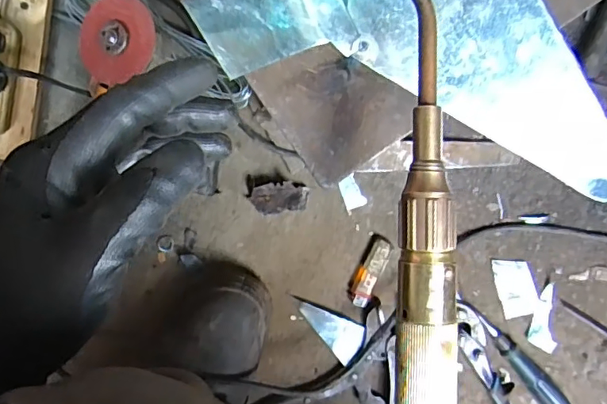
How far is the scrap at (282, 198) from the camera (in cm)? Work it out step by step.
Endpoints: (247, 197), (309, 191)
Actual size ~ 6.7 cm
Size in pixels = sqrt((309 - 247)**2 + (197 - 191)**2) = 62 px
Focal length ~ 510 px
Distance = focal length * actual size / size in pixels = 510 * 6.7 / 62 = 55.1 cm
